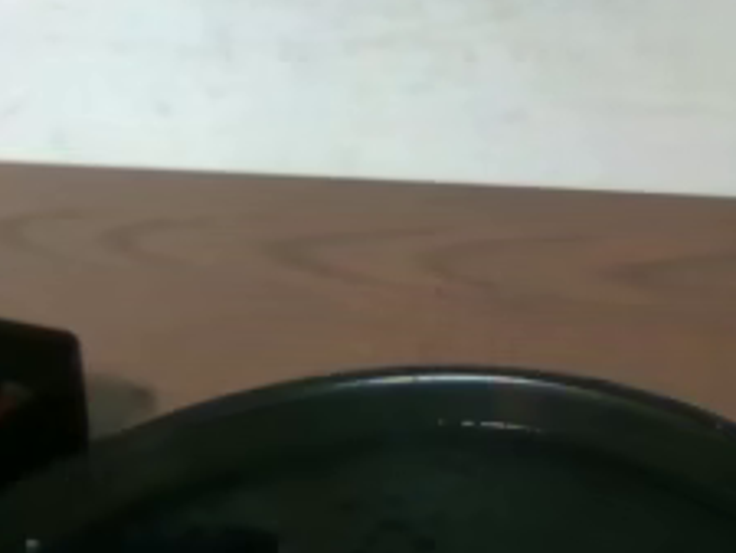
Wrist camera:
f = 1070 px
Operator: Let me know the depth of pixel (377,387).
Robot: Around 42.4 cm.
Operator: Find the distance between pixel (178,410) and the camera.
Robot: Roughly 43.1 cm from the viewpoint.
Operator: How far away does pixel (449,499) sit from the point where this was shot?
Robot: Maybe 37.9 cm.
Operator: I'd like the distance from the camera to pixel (220,289).
Robot: About 56.8 cm.
Operator: What is the Euclidean distance between pixel (243,80) and pixel (279,427)?
Robot: Close to 32.2 cm.
Operator: Camera distance of pixel (534,548)?
Robot: Roughly 34.9 cm.
Operator: I'm wondering how far pixel (220,289) is from pixel (178,410).
Robot: 14.4 cm or so.
